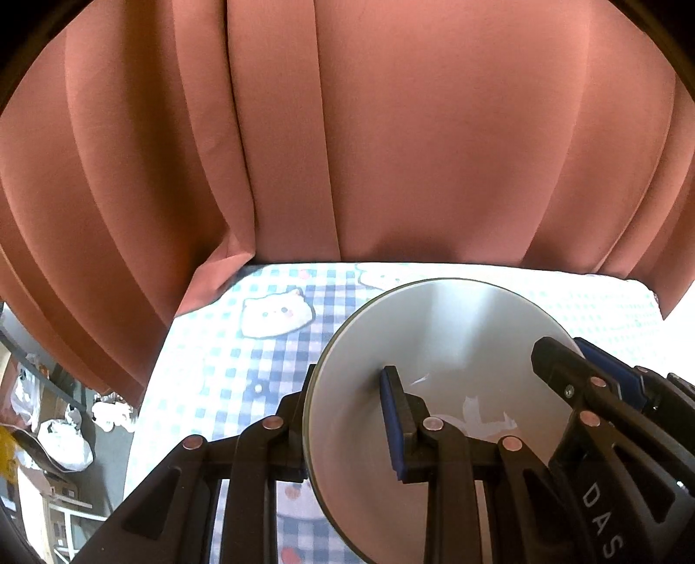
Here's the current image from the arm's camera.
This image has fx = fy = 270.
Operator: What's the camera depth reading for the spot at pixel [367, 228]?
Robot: Approximately 39.2 cm.
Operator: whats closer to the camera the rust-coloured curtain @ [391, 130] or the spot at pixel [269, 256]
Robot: Should be the rust-coloured curtain @ [391, 130].
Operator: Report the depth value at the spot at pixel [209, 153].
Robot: The camera is 23.8 cm from the spot at pixel [209, 153].
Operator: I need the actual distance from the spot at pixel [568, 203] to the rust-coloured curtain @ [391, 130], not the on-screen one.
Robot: Around 33.8 cm, point to point.
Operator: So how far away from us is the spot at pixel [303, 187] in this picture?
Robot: It's 31.6 cm away.
